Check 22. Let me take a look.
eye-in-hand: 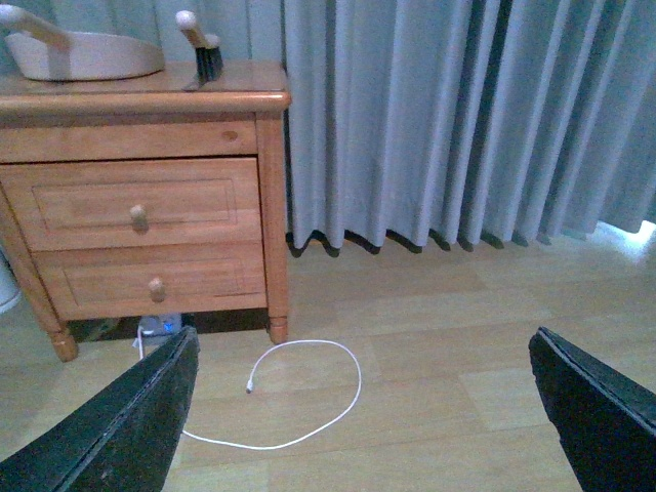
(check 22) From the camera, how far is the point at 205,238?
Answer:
about 711 mm
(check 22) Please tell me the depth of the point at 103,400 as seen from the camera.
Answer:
about 74 mm
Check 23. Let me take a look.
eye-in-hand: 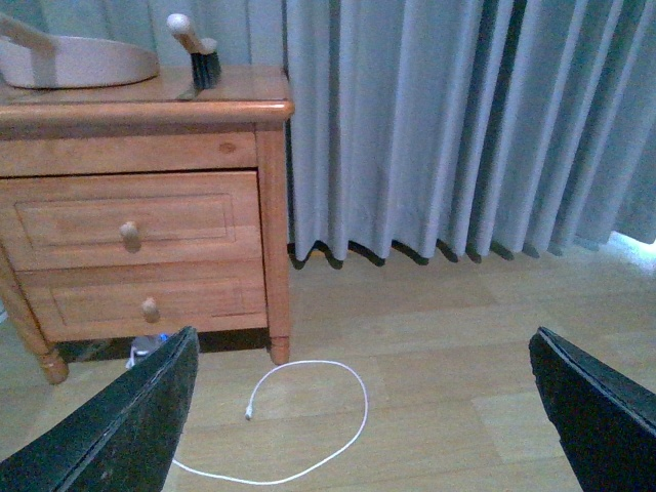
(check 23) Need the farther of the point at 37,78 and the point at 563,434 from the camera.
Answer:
the point at 37,78
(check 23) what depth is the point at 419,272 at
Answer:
about 1130 mm
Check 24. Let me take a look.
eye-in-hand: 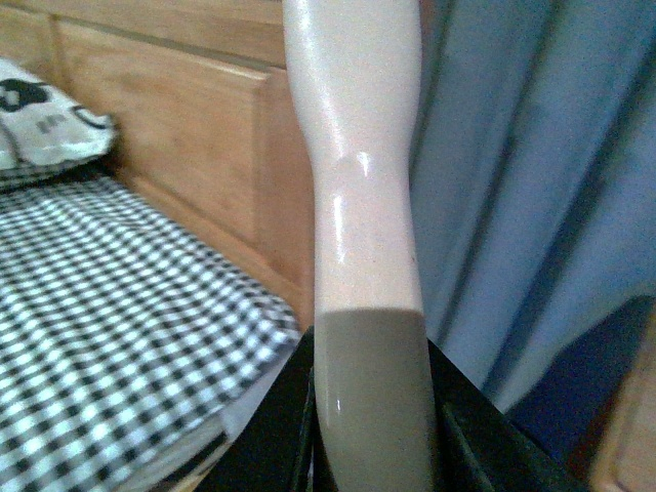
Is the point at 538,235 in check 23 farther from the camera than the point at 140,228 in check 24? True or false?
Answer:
true
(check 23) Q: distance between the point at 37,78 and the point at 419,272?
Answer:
about 920 mm
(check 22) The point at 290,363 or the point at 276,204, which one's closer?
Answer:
the point at 276,204
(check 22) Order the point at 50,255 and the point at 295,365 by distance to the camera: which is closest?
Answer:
the point at 50,255
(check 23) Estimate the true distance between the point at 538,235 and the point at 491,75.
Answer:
about 440 mm
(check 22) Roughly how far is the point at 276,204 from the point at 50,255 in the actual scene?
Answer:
about 396 mm
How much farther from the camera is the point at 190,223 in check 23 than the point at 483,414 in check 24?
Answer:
559 mm
